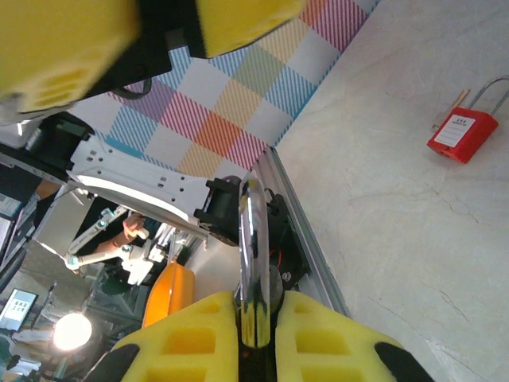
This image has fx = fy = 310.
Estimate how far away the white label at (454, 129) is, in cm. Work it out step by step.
Actual size ≈ 3.0 cm
Edges: (444, 143), (464, 117)
Apparent size = √((464 - 444)² + (143 - 117)²) = 33 px
Depth = focal length · actual size / apparent size = 310 · 3.0 / 33 = 28.2 cm
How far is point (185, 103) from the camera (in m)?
0.70
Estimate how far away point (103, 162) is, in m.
0.43
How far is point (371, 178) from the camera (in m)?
0.40
